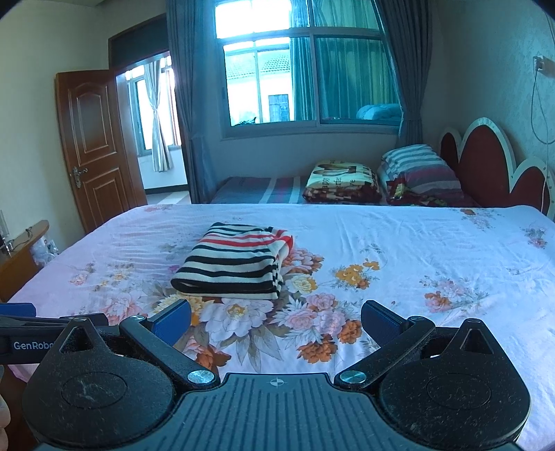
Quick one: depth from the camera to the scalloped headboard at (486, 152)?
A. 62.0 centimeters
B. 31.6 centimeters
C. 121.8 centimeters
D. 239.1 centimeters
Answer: C. 121.8 centimeters
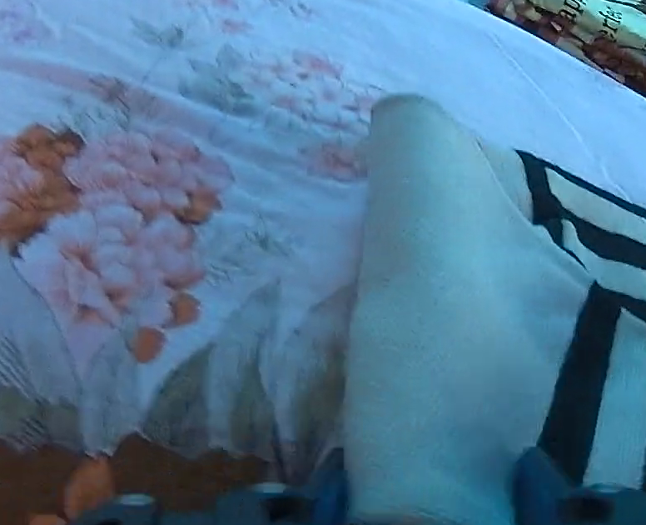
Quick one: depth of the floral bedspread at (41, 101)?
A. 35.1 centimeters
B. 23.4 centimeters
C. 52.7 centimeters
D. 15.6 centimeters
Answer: B. 23.4 centimeters
